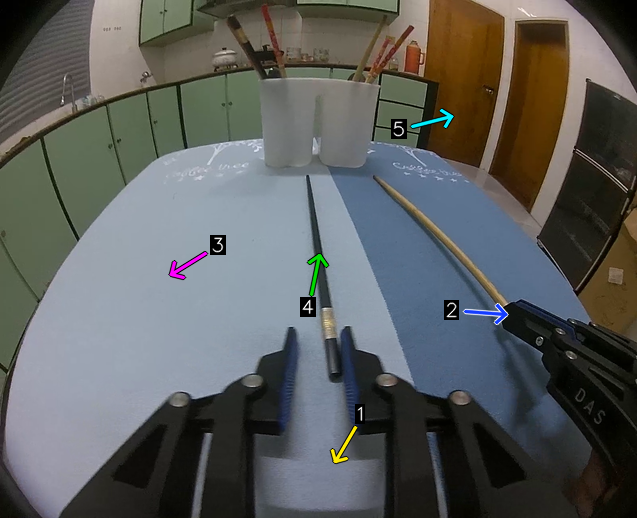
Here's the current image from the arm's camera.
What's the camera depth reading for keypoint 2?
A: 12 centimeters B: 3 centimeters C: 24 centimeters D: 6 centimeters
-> A: 12 centimeters
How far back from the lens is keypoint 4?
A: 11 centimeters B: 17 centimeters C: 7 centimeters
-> B: 17 centimeters
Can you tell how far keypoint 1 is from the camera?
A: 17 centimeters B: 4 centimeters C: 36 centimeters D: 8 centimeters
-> D: 8 centimeters
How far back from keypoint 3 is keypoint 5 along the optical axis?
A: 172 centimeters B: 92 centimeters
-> A: 172 centimeters
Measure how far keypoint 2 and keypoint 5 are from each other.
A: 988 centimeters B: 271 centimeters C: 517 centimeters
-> B: 271 centimeters
